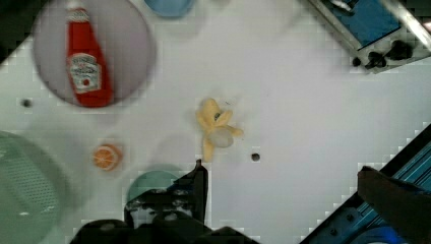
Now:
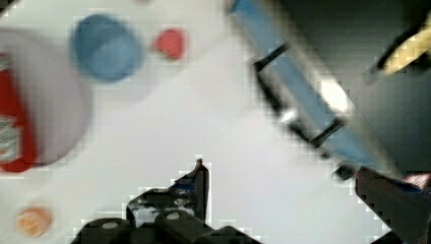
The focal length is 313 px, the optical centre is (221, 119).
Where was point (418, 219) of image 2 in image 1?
on the gripper
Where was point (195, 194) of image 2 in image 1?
on the gripper
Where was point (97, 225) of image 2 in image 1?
on the gripper
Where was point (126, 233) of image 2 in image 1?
on the gripper
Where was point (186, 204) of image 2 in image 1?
on the gripper
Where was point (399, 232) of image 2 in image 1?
on the gripper
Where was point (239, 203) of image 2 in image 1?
out of view
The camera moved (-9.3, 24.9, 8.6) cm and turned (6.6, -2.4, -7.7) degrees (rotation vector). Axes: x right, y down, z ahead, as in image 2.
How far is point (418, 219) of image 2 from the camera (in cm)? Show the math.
Match in image 1: it moves with the camera, so can't triangulate
Depth ≈ 12.3 cm
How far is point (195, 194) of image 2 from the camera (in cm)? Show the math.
Match in image 1: it moves with the camera, so can't triangulate
Depth ≈ 12.1 cm
